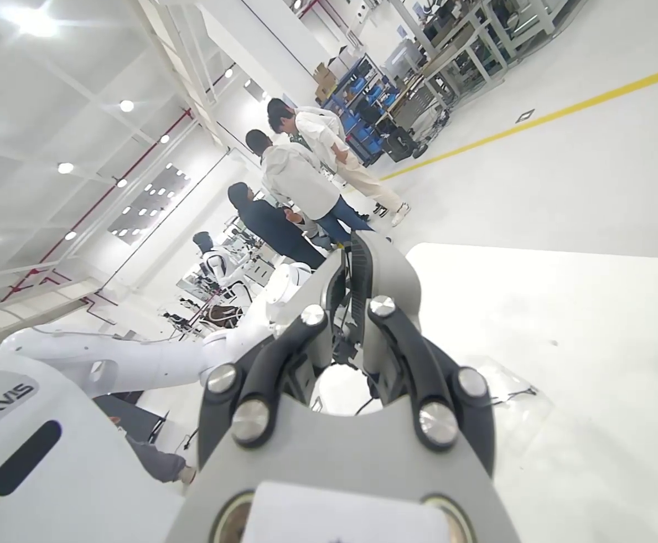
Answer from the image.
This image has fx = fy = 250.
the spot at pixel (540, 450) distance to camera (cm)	33.7
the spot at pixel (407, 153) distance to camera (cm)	355.7
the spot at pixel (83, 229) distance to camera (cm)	557.1
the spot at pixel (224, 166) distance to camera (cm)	604.9
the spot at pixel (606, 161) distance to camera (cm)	113.5
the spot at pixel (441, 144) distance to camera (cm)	294.8
